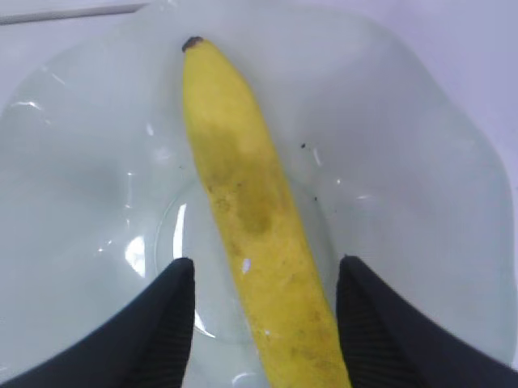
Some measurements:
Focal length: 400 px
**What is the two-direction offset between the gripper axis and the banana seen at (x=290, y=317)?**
Move the gripper 0.4 inches to the right and 1.4 inches down.

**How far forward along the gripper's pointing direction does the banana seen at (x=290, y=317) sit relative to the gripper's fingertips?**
1.2 inches ahead.

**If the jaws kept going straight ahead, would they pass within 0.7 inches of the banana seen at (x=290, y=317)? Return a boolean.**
false

